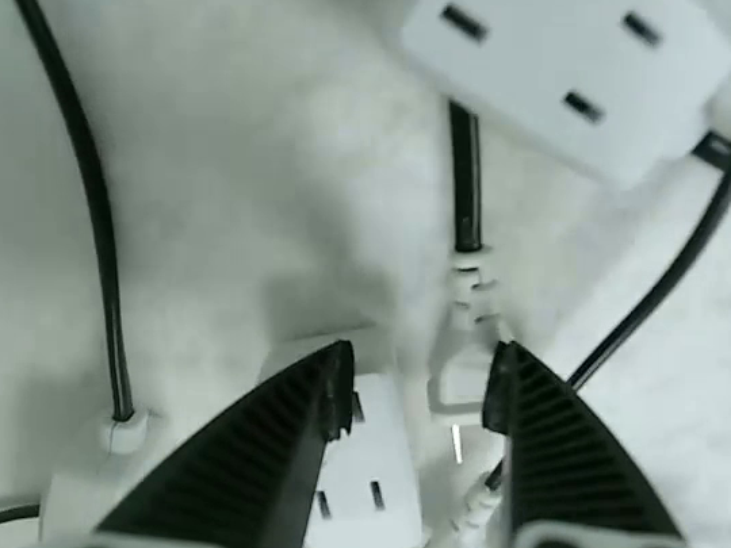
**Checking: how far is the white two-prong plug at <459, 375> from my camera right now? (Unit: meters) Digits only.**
0.137

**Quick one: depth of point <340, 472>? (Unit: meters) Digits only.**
0.144

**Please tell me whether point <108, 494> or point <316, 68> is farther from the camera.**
point <108, 494>

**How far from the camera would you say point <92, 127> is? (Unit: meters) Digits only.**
0.119

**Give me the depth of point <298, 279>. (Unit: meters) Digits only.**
0.132

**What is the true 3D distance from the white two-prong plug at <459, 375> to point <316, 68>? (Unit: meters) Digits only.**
0.072

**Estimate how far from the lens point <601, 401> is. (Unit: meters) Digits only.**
0.143

